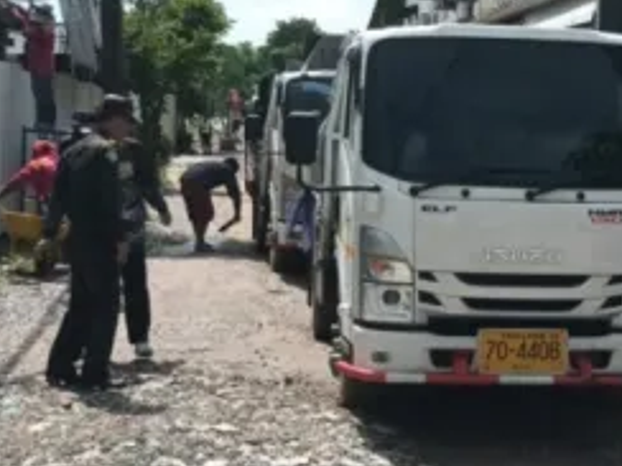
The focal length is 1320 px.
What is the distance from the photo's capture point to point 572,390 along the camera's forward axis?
8.22m

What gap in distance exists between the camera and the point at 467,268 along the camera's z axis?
681 centimetres

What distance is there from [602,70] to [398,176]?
1314mm

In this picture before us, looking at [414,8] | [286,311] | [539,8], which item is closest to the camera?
[286,311]

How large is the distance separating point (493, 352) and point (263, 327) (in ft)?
14.3

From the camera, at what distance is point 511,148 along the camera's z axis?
6.96 meters

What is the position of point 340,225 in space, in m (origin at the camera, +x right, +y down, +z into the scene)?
(0.18, -0.05, 7.83)

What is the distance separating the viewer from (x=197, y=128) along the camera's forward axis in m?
51.1

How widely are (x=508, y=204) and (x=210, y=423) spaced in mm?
2108

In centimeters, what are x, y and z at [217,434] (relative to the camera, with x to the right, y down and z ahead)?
(-49, 108, 730)

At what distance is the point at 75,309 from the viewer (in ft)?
28.0

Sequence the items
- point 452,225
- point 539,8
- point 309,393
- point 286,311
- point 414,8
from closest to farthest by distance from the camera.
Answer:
point 452,225 < point 309,393 < point 286,311 < point 539,8 < point 414,8

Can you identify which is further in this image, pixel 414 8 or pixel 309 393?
pixel 414 8

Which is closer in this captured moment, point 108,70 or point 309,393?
point 309,393

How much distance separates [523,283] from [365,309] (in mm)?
837

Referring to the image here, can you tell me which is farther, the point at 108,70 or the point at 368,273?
the point at 108,70

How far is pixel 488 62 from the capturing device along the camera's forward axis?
23.3ft

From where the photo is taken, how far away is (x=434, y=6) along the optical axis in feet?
138

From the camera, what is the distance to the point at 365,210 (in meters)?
6.98

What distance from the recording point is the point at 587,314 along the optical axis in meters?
6.88

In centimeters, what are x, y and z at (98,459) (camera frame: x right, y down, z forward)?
(-105, 112, 679)

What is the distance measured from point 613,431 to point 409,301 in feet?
5.25

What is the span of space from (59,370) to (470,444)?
2771mm
